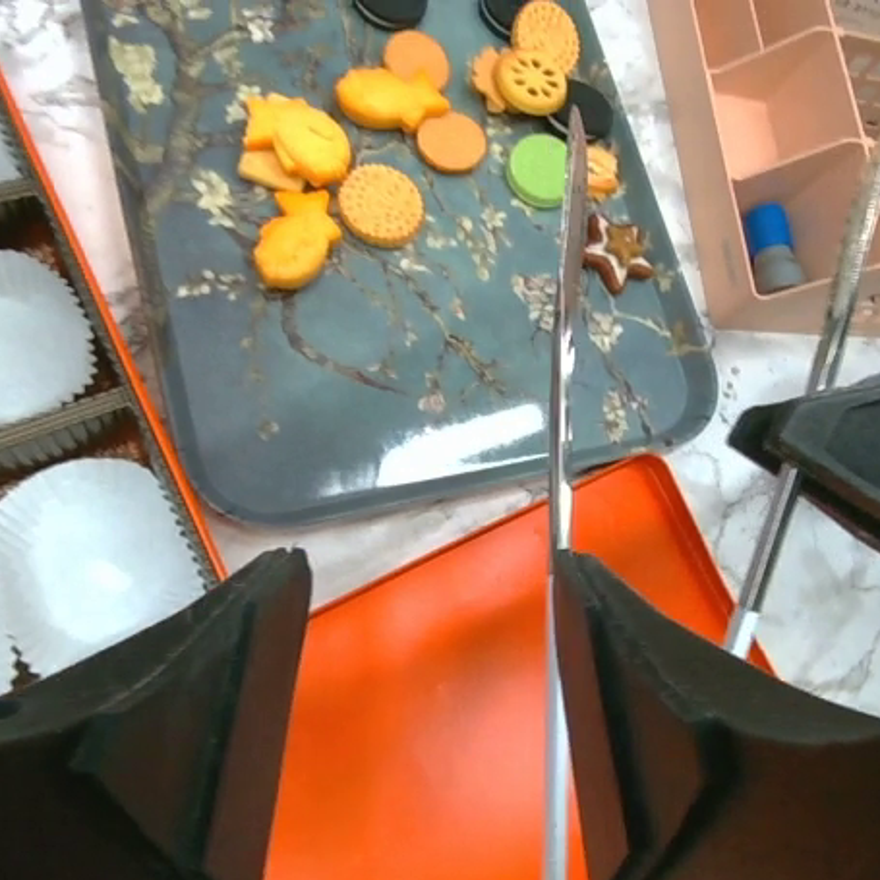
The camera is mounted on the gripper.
Which of the brown star located at (x=619, y=248) or the orange lid located at (x=418, y=735) could be slid left, as the camera sees it, without getting any closer to the other? Format: JSON
=> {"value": "the orange lid"}
If the wrist camera rolled 180 degrees about its lens axis, on which side of the brown star located at (x=619, y=248) would the orange lid located at (x=418, y=735) appear, left or right? Format: JSON
=> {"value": "right"}
